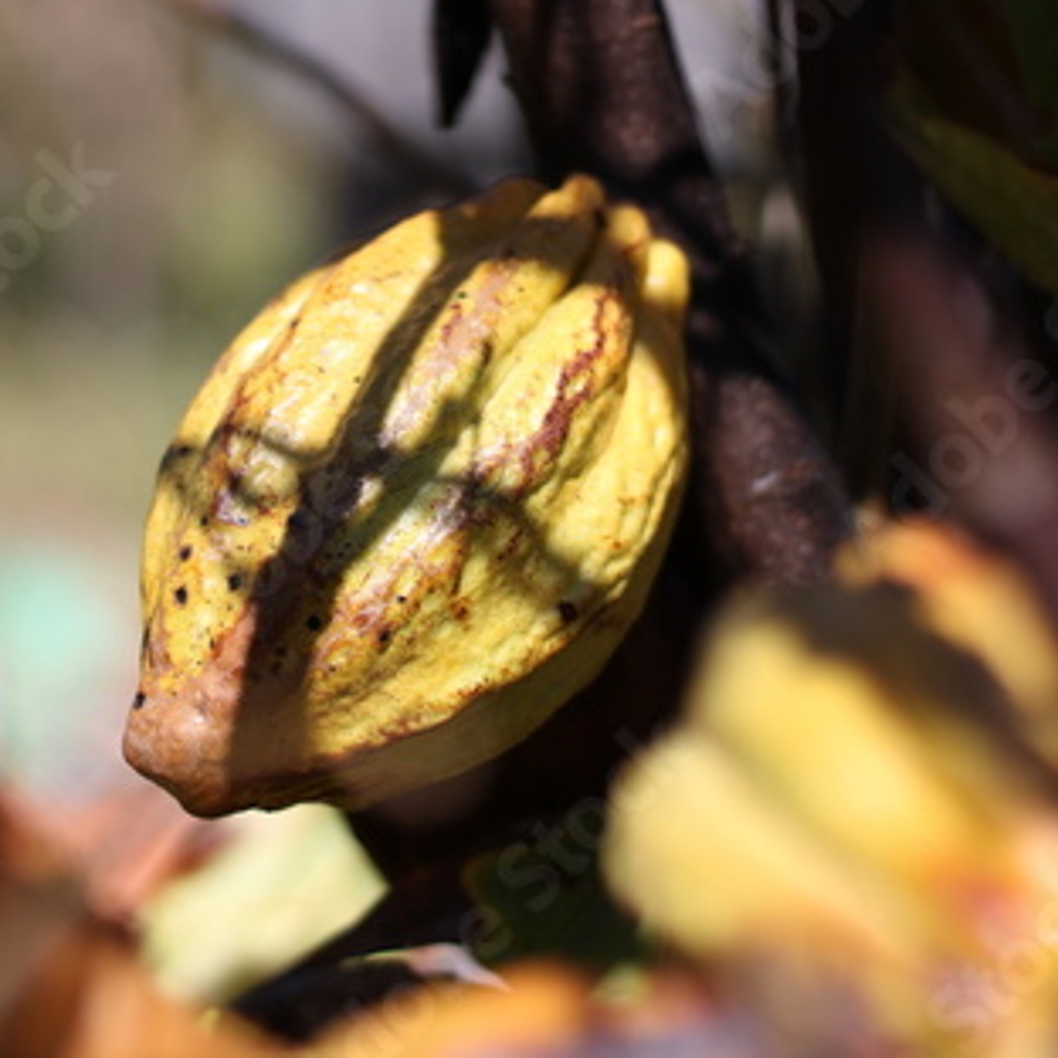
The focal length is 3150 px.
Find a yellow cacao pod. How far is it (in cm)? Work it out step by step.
Pixel: (412, 503)
Edge pixels: (181, 801), (635, 211)
Apparent span = √((635 − 181)² + (801 − 211)²) = 744 px
Physical span ≈ 15.9 cm
Depth = focal length × physical span ÷ apparent span = 3150 × 15.9 ÷ 744 = 67.3 cm
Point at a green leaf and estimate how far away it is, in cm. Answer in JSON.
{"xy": [1008, 198], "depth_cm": 75.3}
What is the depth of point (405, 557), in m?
0.660
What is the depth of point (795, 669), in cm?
58.3
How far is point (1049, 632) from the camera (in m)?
0.568
